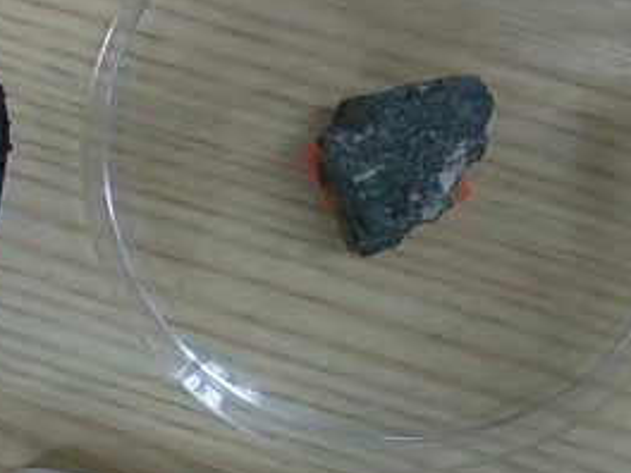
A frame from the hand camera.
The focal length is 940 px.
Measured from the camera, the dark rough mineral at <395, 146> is 5 in away.
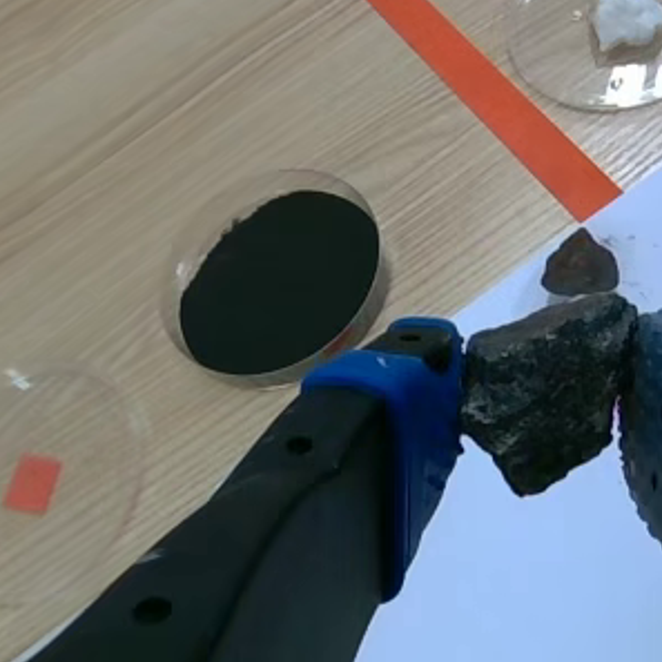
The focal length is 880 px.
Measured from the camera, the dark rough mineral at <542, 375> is 5 in away.
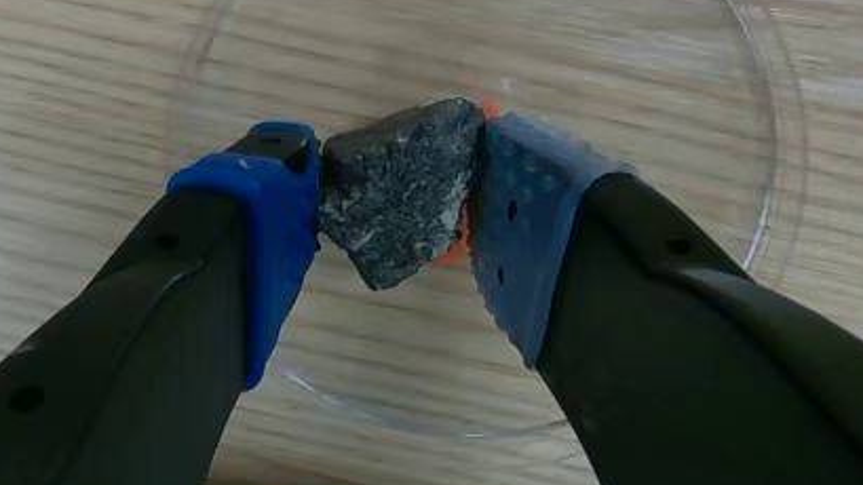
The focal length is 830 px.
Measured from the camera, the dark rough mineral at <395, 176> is 5 in away.
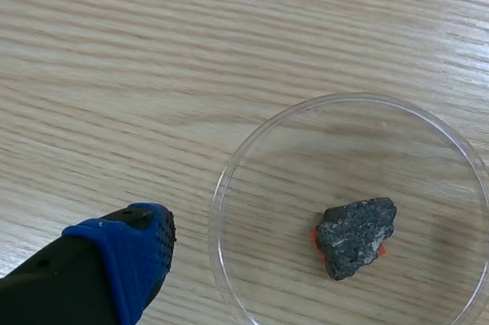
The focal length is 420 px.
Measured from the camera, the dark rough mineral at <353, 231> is 5 in away.
